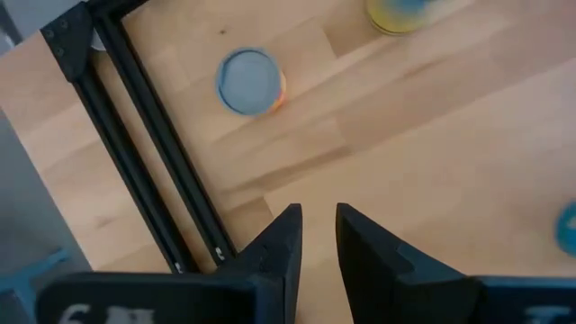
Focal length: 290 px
How far back from the lens is the spot at 22,217?
=> About 137.4 cm.
How much more distant than the spot at 104,308 is the spot at 561,237?
=> About 24.7 cm.
Report the depth value at the spot at 550,34.
=> About 25.7 cm.
I'd like the distance from the camera to the spot at 169,265.
=> About 33.3 cm.
Estimate how far from the lens the spot at 86,87 is.
=> About 31.5 cm.
